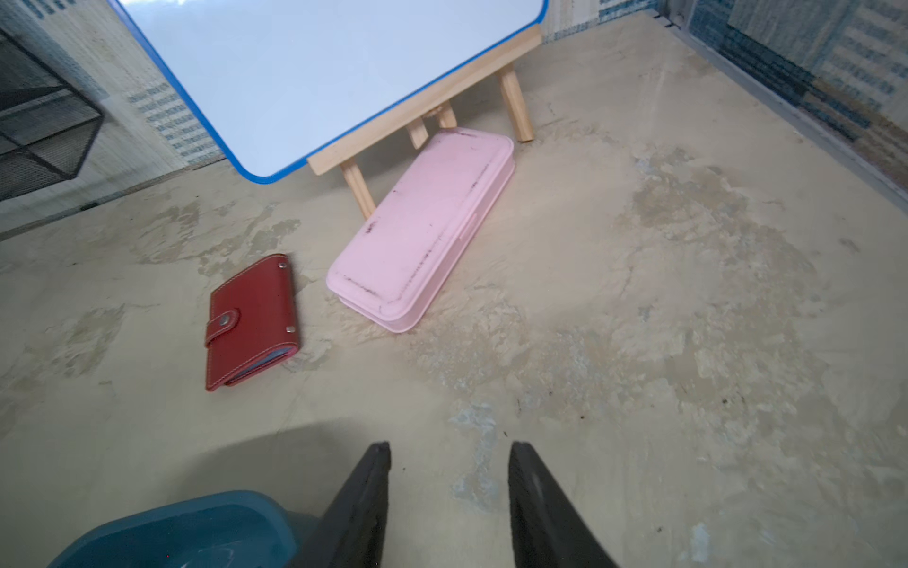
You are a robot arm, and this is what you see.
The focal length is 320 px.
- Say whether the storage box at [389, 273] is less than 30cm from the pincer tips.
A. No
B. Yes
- B
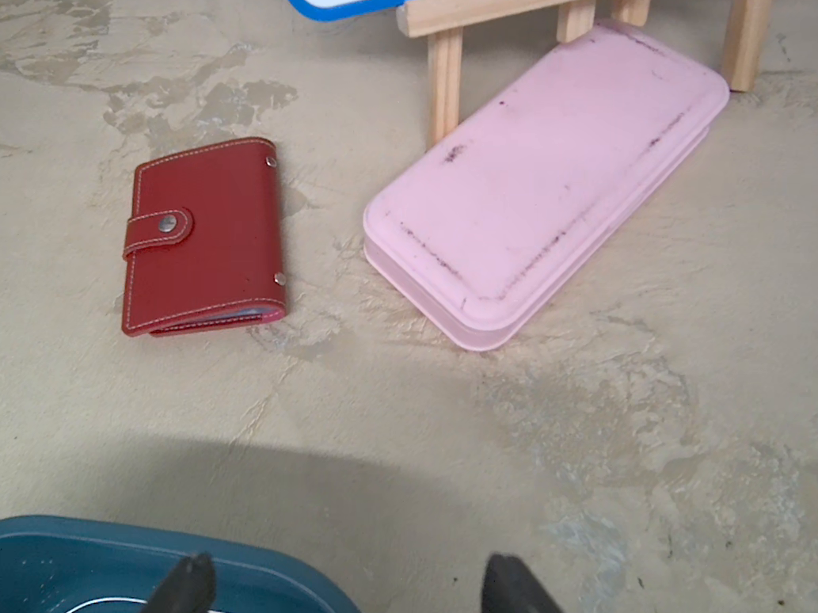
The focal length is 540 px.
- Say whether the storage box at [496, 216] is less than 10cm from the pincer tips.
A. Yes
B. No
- B
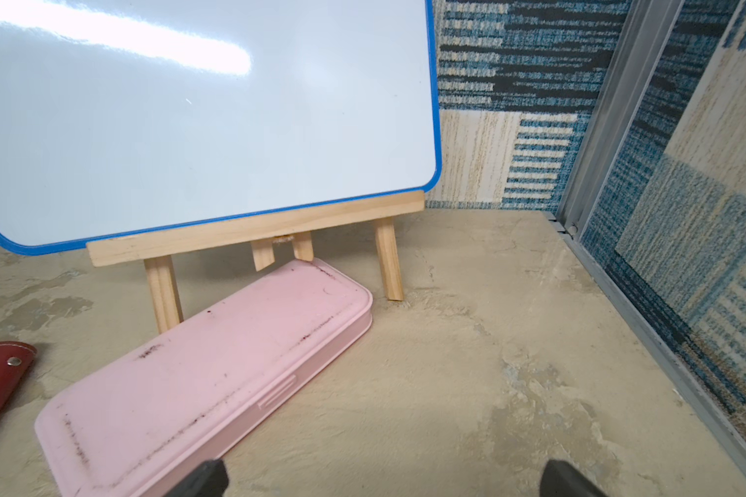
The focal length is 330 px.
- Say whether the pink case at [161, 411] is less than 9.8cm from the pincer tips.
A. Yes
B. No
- B
